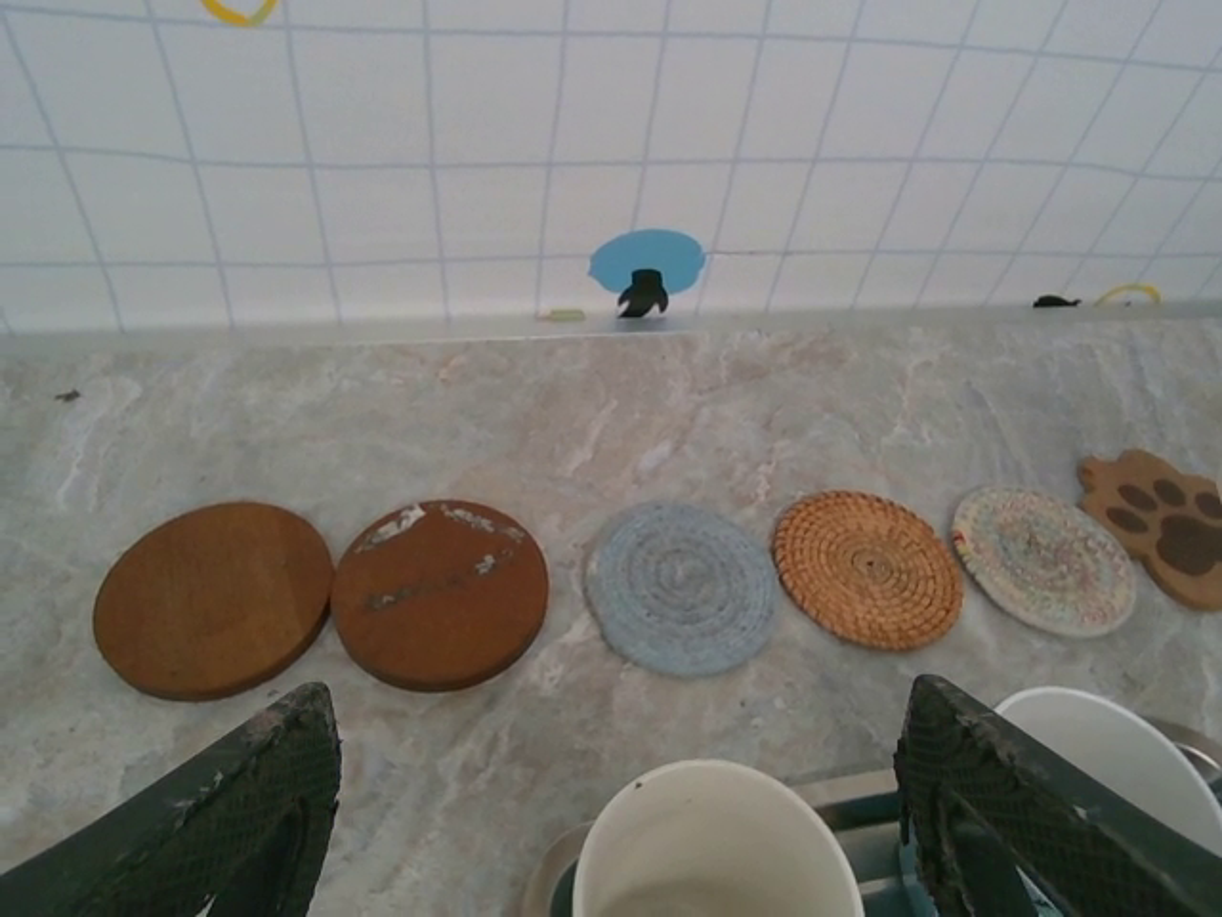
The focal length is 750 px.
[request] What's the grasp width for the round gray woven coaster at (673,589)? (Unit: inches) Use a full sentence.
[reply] Measured across, the round gray woven coaster at (673,589) comes to 4.0 inches.
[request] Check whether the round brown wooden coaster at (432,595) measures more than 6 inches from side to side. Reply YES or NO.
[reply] NO
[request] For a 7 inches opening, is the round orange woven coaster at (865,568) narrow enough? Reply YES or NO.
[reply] YES
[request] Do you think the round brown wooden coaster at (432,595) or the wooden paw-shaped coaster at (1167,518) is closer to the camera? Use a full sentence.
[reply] Out of the round brown wooden coaster at (432,595) and the wooden paw-shaped coaster at (1167,518), closest to the camera is the round brown wooden coaster.
